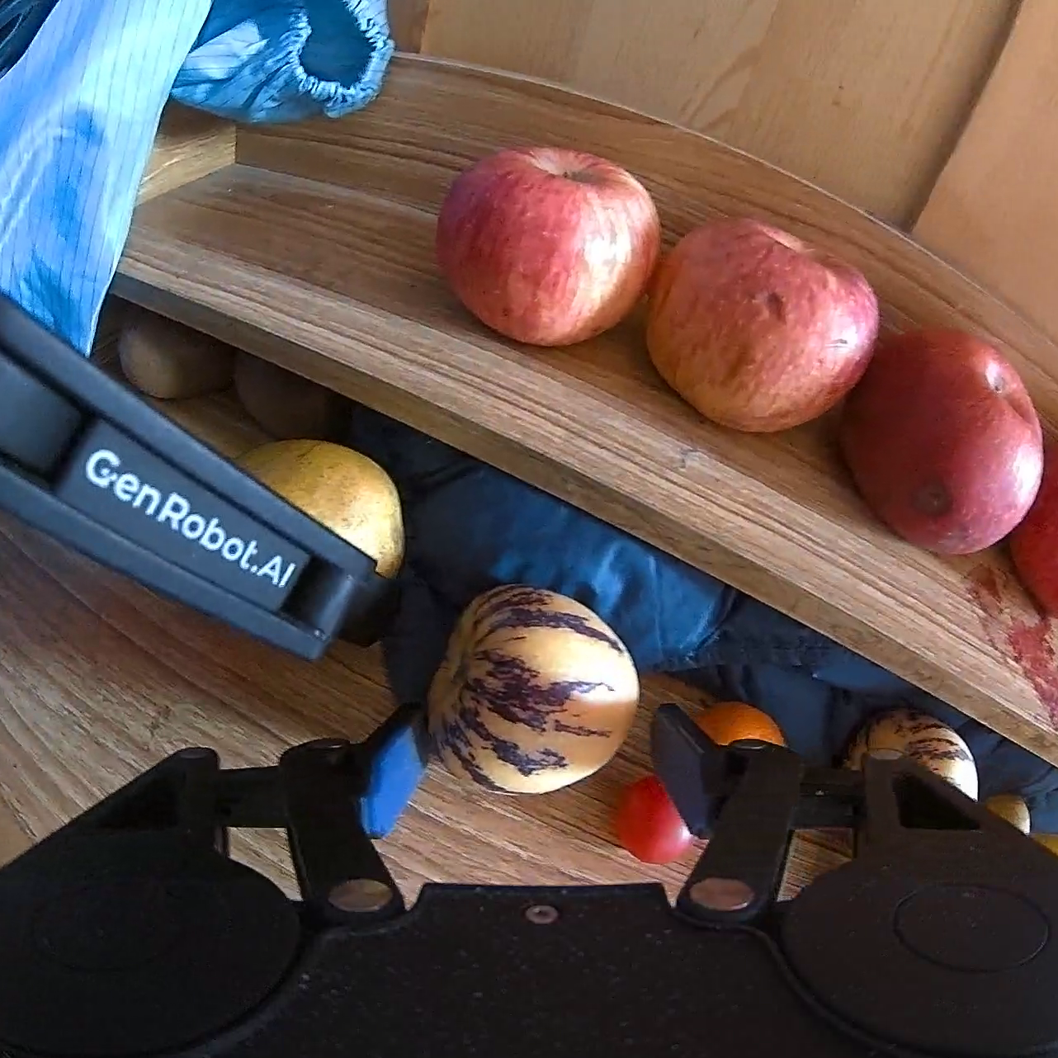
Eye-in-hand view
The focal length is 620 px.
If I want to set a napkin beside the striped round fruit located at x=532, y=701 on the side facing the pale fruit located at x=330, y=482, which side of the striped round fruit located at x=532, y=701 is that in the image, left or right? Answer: Left
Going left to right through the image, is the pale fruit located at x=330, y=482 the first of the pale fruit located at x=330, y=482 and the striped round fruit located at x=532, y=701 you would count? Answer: Yes
